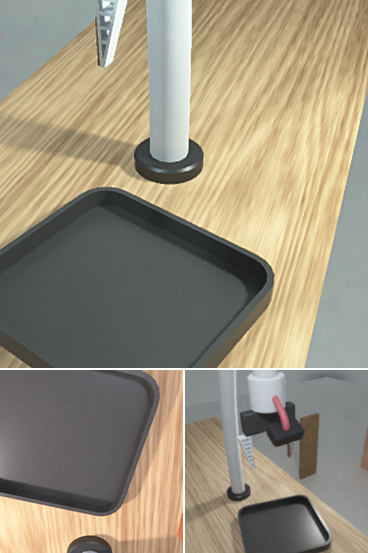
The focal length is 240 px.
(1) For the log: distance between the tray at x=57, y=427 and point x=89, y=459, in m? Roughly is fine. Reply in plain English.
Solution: The estimated distance from point x=89, y=459 to the tray at x=57, y=427 is 0.07m.
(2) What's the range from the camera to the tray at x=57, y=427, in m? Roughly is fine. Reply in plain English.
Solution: The camera sees the tray at x=57, y=427 at a depth of 0.37m.
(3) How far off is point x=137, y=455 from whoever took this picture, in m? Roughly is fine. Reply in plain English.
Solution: Measured from the camera, point x=137, y=455 is 0.37m away.
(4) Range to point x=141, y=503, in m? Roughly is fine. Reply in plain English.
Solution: The depth at point x=141, y=503 is 0.43m.
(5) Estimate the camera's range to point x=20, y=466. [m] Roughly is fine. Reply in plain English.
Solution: Point x=20, y=466 lies at roughly 0.39m from the camera.
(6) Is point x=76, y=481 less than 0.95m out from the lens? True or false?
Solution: true
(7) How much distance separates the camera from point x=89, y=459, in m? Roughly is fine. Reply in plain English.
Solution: Measured from the camera, point x=89, y=459 is 0.39m away.
